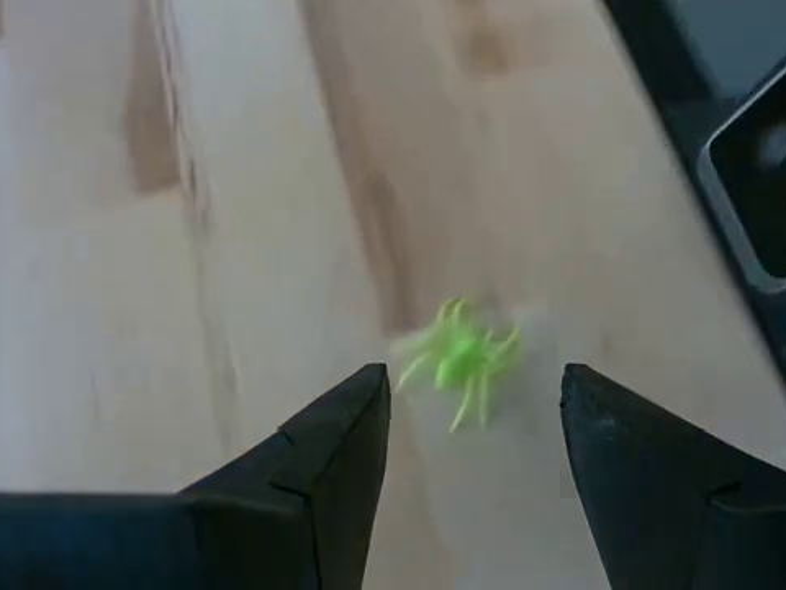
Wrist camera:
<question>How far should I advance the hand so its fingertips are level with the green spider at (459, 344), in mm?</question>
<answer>30 mm</answer>
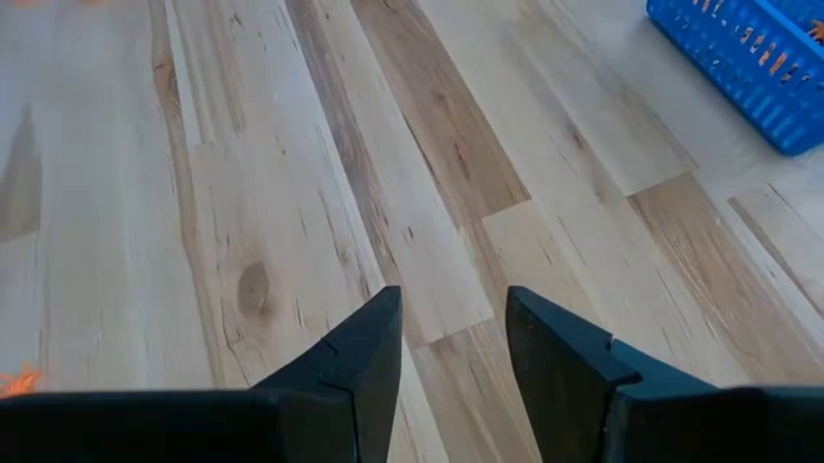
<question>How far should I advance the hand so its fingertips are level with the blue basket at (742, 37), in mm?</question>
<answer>131 mm</answer>
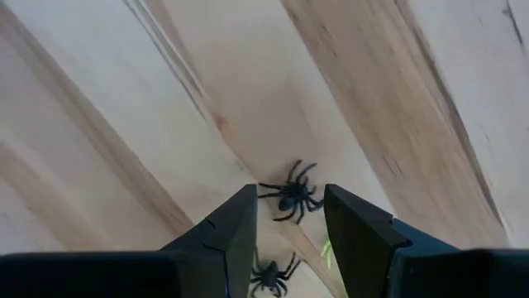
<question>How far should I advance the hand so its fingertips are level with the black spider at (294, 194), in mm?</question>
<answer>17 mm</answer>
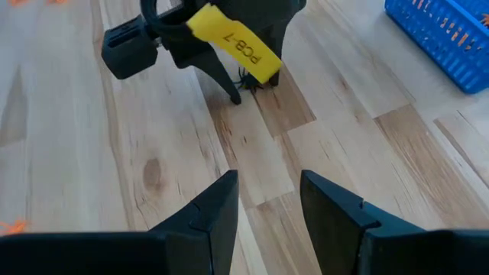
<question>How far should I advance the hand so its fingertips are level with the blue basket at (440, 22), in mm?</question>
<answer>132 mm</answer>
